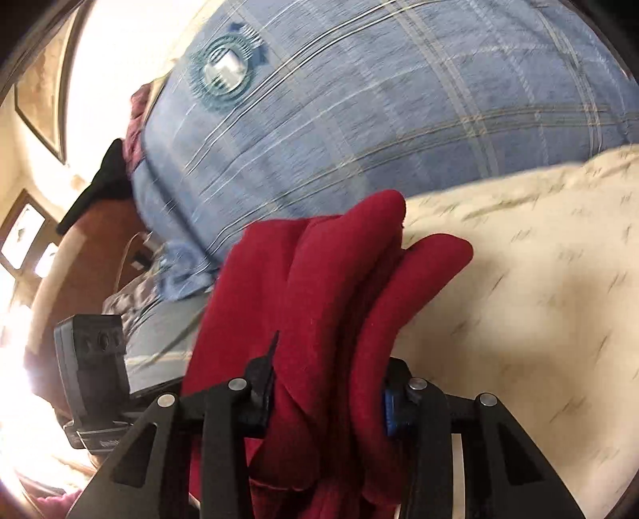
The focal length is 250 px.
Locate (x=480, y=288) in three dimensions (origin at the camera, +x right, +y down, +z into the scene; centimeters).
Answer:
(12.8, 1.3, 17.2)

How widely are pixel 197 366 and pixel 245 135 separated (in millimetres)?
313

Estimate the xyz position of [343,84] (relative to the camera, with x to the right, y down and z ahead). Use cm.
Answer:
(2.1, -20.9, 21.4)

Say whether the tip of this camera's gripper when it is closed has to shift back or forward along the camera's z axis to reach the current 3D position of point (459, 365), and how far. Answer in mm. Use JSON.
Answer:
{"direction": "forward", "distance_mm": 21}

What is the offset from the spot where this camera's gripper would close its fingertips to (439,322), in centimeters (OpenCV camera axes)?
(9.3, 0.5, 5.3)

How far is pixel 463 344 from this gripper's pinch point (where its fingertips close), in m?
0.11

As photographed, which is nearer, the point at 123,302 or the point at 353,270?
the point at 353,270

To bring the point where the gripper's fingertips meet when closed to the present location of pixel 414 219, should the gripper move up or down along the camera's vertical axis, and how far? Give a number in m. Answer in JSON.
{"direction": "up", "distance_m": 0.098}

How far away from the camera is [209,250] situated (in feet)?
1.71

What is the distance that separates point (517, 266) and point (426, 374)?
11.5cm

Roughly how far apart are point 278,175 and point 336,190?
0.295 feet

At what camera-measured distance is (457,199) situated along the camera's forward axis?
237 mm

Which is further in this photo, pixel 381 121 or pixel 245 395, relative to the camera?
pixel 381 121

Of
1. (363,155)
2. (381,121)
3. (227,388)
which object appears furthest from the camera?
(363,155)

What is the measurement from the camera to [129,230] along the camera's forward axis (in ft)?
1.90

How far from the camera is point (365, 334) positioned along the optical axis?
0.09m

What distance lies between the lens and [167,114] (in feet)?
1.10

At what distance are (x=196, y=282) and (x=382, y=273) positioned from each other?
1.801 feet

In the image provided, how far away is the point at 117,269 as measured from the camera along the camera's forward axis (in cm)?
55.0

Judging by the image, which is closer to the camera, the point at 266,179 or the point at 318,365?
the point at 318,365

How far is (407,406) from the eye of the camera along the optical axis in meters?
0.07

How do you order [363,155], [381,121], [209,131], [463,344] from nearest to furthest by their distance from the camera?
1. [463,344]
2. [381,121]
3. [363,155]
4. [209,131]

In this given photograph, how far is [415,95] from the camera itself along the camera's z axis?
0.19 m

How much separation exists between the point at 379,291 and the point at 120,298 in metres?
0.75

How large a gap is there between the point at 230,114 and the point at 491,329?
41.1 cm

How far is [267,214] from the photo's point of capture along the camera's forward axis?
14.81 inches

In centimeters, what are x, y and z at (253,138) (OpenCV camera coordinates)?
(-10.1, -19.2, 30.6)
